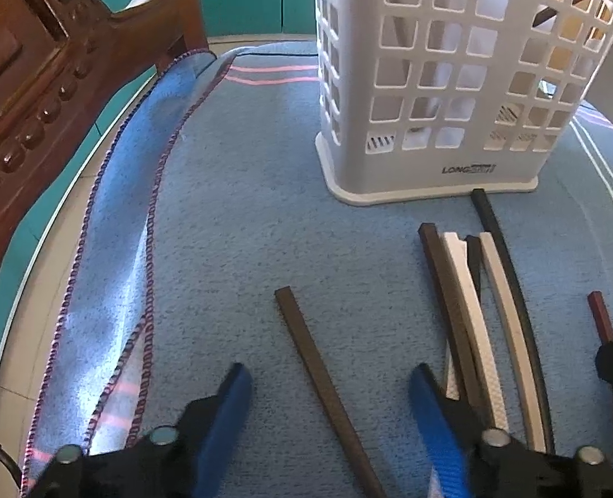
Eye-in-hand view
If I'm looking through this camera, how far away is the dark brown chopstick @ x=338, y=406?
11.0 centimeters

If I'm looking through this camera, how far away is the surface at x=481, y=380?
10.9 centimeters

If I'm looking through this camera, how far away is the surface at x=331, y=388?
11.4 centimeters

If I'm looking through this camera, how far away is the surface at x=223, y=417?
8.8 centimeters

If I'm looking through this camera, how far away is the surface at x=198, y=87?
20.5 centimeters

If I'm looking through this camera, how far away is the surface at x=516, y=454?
6.0 centimeters

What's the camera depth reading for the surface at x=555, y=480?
5.1 centimeters

